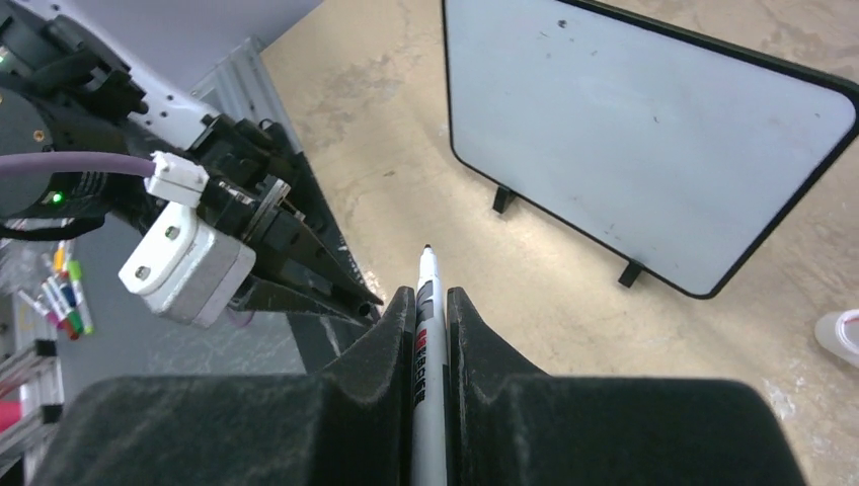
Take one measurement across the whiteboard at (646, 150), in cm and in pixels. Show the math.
True span: about 29.3 cm
Endpoints: (449, 89), (798, 197)
Apparent span = sqrt((798 - 449)^2 + (197 - 89)^2) = 365 px
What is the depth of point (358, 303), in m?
0.316
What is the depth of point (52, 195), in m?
0.191
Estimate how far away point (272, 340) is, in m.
0.547
